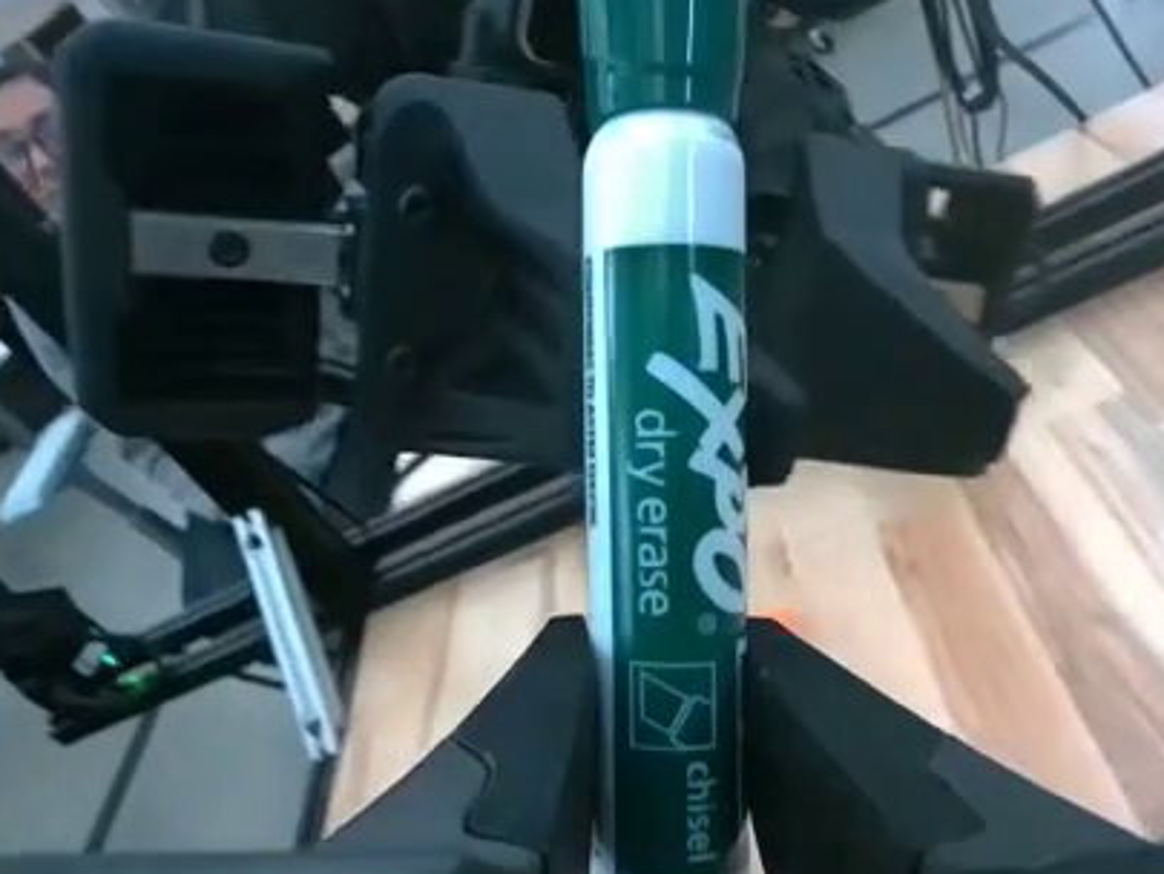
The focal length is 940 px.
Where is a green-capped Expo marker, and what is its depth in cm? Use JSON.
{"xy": [665, 12], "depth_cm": 9.0}
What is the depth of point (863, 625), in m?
0.418
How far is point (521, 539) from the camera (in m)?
0.594
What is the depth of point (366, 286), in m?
0.145
